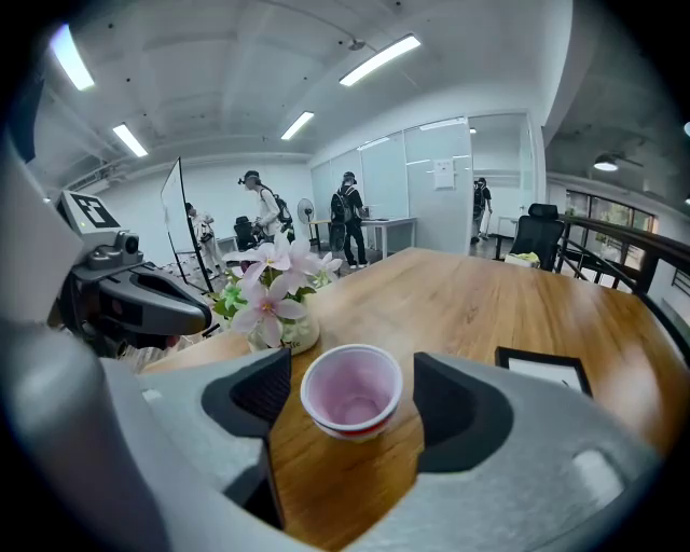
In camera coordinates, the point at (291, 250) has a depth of 17 centimeters.
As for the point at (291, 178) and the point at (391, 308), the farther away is the point at (291, 178).
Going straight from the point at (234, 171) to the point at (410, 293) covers 511 centimeters.
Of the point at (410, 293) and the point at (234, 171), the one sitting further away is the point at (234, 171).
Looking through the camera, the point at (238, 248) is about 381 centimeters away.
